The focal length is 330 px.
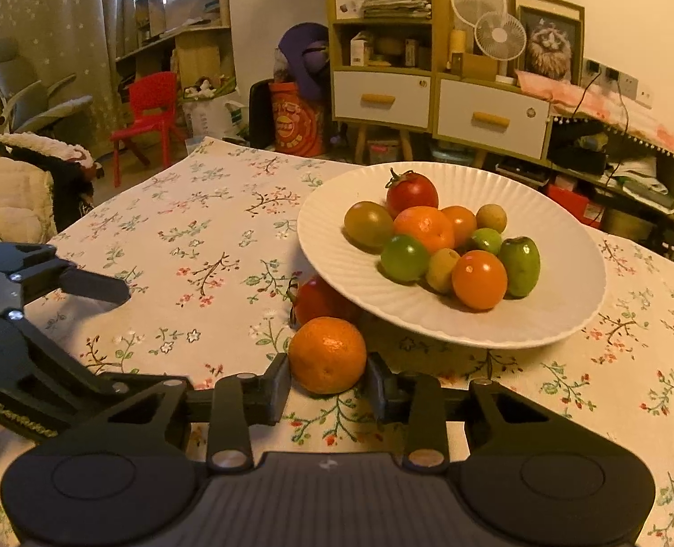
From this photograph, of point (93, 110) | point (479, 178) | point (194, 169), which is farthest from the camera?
point (93, 110)

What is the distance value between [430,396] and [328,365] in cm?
5.4

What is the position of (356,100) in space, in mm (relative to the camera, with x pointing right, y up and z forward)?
(72, 621, 1085)

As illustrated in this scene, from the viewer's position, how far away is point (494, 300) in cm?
15.9

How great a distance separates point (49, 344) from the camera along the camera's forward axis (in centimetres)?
9.6

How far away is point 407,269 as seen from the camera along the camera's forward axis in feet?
0.604

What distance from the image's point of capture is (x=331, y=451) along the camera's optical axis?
130mm

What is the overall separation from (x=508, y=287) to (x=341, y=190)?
0.462 feet

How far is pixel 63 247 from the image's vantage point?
0.280 m

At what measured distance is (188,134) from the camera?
147.4cm

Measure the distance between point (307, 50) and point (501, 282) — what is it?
4.281 ft

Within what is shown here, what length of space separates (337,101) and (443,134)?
40.6 centimetres

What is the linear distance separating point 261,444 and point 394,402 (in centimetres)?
7.6

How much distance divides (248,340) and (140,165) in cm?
181.5

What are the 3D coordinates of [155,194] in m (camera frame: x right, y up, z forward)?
(-0.223, 0.099, 0.360)

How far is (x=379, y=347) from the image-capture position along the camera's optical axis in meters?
0.175

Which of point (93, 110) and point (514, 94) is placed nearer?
point (514, 94)

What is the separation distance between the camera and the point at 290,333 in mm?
189

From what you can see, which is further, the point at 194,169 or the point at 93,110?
the point at 93,110

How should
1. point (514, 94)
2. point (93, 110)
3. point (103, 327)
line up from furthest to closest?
point (93, 110), point (514, 94), point (103, 327)

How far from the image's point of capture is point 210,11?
137.1 centimetres

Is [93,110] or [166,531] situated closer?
[166,531]

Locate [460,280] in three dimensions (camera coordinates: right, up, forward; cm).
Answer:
(6.3, -0.3, 16.3)
